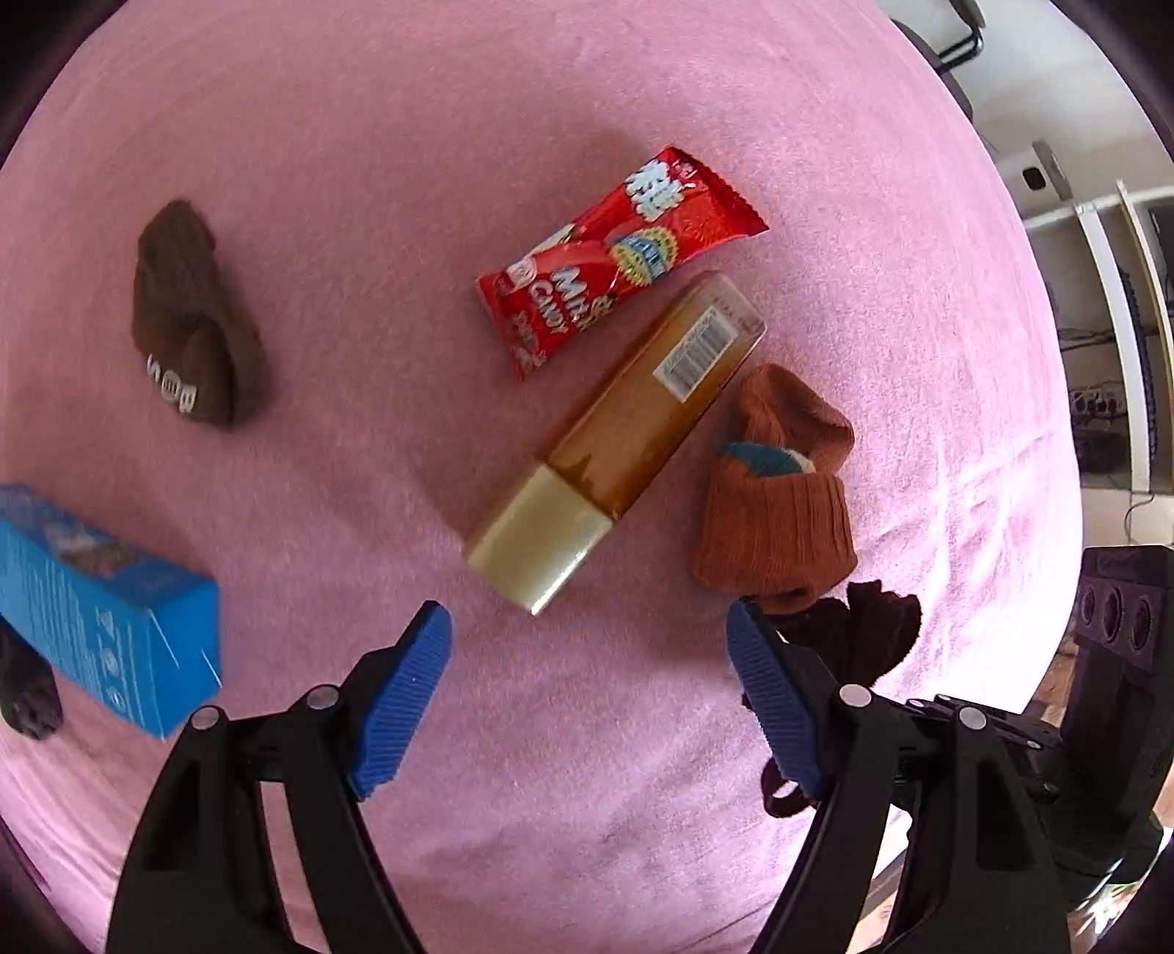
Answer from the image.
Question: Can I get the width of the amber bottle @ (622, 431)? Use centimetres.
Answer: 2.7 centimetres

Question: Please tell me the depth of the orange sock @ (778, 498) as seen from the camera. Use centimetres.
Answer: 11.7 centimetres

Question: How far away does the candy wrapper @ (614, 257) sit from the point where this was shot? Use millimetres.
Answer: 123 millimetres

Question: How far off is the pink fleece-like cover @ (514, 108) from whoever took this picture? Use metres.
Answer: 0.129 metres

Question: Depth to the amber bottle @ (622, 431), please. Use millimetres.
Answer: 122 millimetres

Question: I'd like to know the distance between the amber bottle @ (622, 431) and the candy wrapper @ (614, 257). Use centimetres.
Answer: 5.4 centimetres

